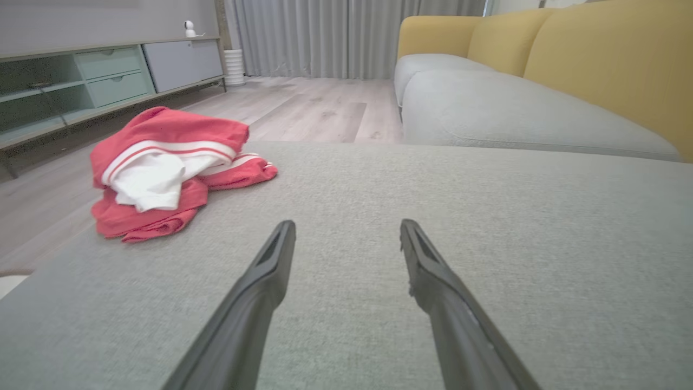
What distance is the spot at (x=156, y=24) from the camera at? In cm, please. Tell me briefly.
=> From the lens, the spot at (x=156, y=24) is about 215.4 cm away.
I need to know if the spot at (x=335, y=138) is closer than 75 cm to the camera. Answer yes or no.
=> No
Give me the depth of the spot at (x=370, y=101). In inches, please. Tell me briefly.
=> The estimated depth of the spot at (x=370, y=101) from the camera is 91.3 in.
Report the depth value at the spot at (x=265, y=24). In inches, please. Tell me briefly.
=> Seen from the camera, the spot at (x=265, y=24) lies at a depth of 129.9 in.
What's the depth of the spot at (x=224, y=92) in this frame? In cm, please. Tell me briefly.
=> The spot at (x=224, y=92) lies at roughly 264.8 cm from the camera.
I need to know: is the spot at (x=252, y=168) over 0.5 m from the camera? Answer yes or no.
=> No
